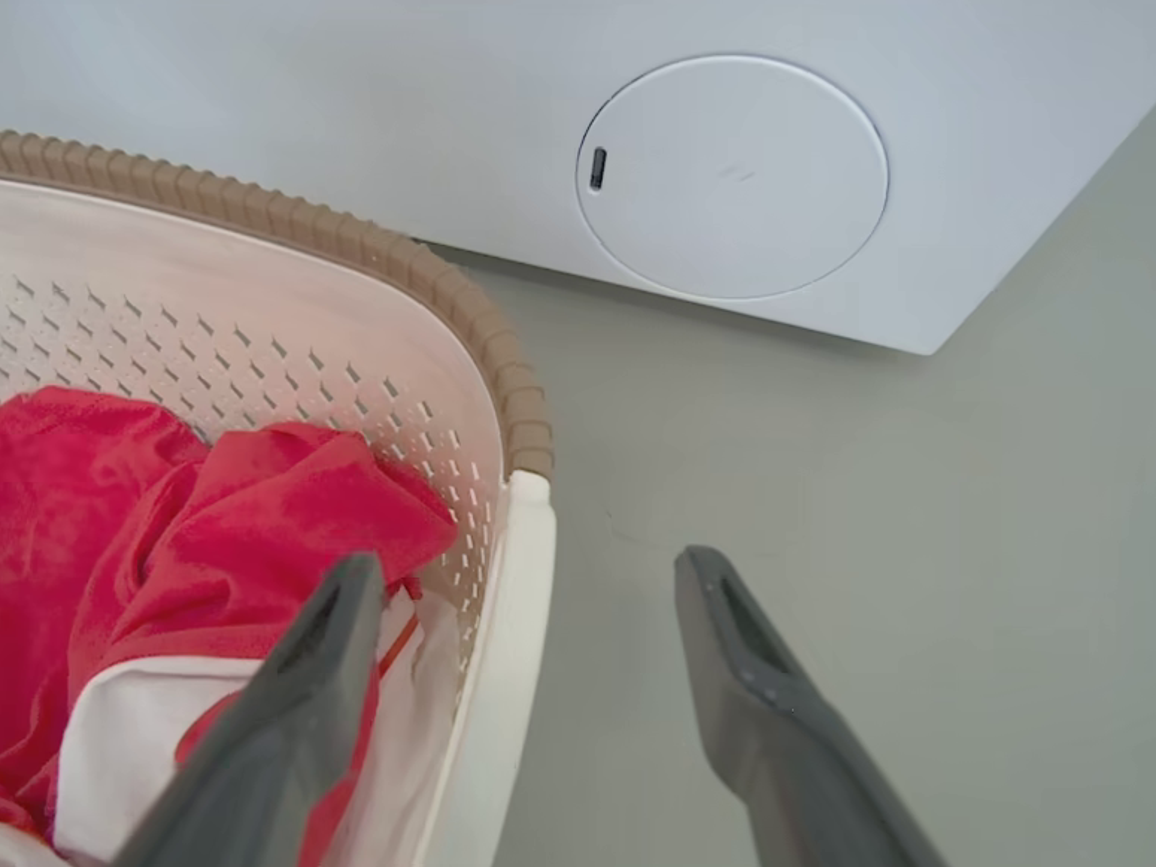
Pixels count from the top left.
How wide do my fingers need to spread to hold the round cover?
That'd be about 3.9 inches.
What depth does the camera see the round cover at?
9.4 inches, roughly.
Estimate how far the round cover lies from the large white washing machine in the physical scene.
Best guess: 3.8 inches.
